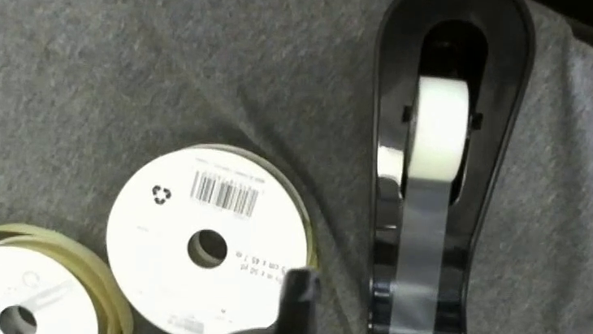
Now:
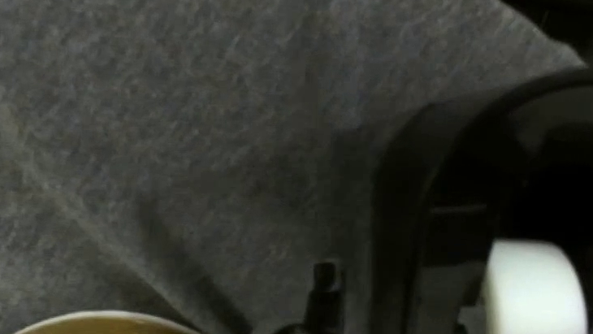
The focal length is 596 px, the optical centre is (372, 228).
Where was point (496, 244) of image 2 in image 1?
[422, 80]
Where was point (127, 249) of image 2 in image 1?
[226, 106]
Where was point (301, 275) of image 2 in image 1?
[325, 125]
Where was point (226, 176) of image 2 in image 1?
[280, 63]
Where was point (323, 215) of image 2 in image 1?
[337, 88]
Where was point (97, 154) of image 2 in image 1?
[211, 50]
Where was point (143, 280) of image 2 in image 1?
[234, 125]
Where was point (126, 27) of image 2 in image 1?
out of view
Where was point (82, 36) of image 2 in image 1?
out of view
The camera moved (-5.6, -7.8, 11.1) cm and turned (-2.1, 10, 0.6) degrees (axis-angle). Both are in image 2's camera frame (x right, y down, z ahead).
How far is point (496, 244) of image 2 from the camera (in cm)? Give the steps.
Same point in image 1: (422, 80)
Lens distortion: small
With the camera's turn undone = (422, 80) rotated by (2.1, -10, -0.6) degrees = (316, 56)
Parallax in y = 56 − 244 = -188 px
Pixels from centre = 56 − 228 = -172 px
Depth = (focal length × move down − pixels from centre × move ahead) ÷ parallax = (596 × (-7.8) − (-172) × 11.1) ÷ (-188) = (-4648.8 − (-1909.2)) ÷ (-188) = -2739.6 ÷ (-188) = 14.6 cm
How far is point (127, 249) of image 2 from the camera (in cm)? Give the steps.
Same point in image 1: (226, 106)
Lens distortion: small
With the camera's turn undone = (226, 106) rotated by (2.1, -10, -0.6) degrees = (106, 77)
Parallax in y = 77 − 249 = -172 px
Pixels from centre = 77 − 228 = -151 px
Depth = (focal length × move down − pixels from centre × move ahead) ÷ parallax = (596 × (-7.8) − (-151) × 11.1) ÷ (-172) = (-4648.8 − (-1676.1)) ÷ (-172) = -2972.7 ÷ (-172) = 17.3 cm
